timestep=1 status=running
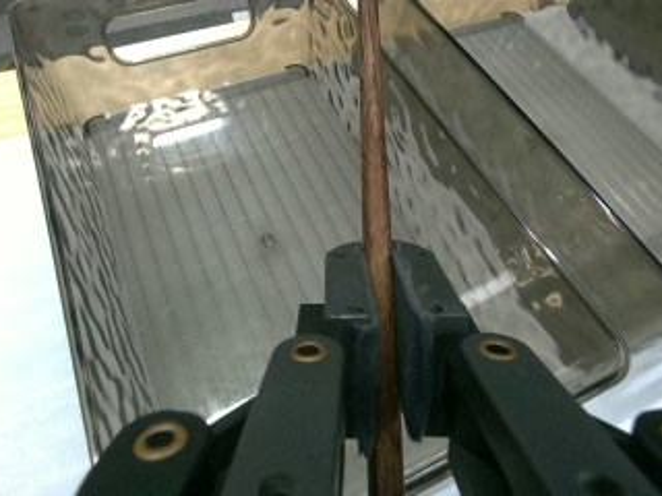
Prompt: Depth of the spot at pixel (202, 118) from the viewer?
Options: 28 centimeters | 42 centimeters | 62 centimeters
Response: 28 centimeters

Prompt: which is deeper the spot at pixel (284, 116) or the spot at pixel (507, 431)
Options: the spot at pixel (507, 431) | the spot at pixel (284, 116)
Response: the spot at pixel (284, 116)

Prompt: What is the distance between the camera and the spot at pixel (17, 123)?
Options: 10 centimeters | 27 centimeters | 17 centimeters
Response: 27 centimeters

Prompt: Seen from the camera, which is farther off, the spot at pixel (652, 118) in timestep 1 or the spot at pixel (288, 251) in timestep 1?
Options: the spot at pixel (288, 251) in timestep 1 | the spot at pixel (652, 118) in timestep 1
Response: the spot at pixel (652, 118) in timestep 1

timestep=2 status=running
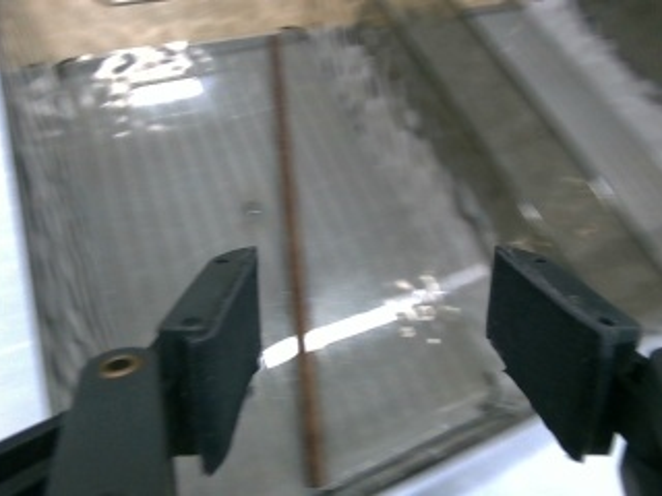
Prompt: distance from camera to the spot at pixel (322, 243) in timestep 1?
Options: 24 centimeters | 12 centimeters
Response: 24 centimeters

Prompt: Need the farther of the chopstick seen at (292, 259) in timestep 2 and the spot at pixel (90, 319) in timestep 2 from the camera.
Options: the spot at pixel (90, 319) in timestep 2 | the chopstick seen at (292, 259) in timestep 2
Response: the chopstick seen at (292, 259) in timestep 2

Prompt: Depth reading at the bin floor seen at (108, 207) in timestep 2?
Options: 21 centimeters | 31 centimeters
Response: 21 centimeters

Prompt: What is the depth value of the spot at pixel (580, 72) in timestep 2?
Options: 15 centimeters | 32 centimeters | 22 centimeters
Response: 32 centimeters

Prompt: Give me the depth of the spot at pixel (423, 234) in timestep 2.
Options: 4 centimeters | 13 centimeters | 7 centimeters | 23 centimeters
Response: 23 centimeters

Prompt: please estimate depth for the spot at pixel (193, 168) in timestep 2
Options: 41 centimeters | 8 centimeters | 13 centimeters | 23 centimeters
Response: 23 centimeters

